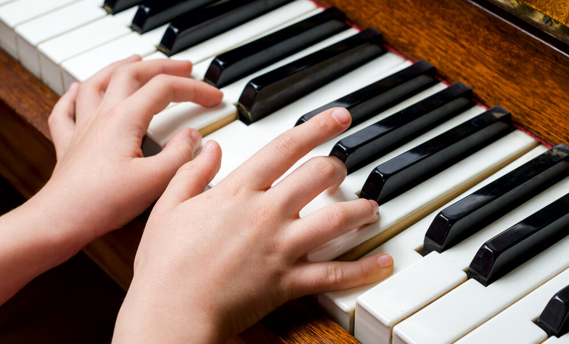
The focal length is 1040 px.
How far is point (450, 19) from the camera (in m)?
0.601
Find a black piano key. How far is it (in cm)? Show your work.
Pixel: (434, 155)
Edges: (360, 195), (510, 115)
Apparent span = √((510 − 360)² + (195 − 115)²) = 170 px
True span ≈ 9.0 cm
Distance from the camera = focal length × true span / apparent span = 1040 × 9.0 / 170 = 55.1 cm
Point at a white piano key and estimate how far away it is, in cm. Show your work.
Pixel: (401, 262)
Edges: (342, 323), (540, 146)
Apparent span = √((540 − 342)² + (323 − 146)²) = 266 px
True span ≈ 12.7 cm
Distance from the camera = focal length × true span / apparent span = 1040 × 12.7 / 266 = 49.7 cm
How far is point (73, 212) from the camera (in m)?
0.542
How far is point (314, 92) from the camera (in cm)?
61.5
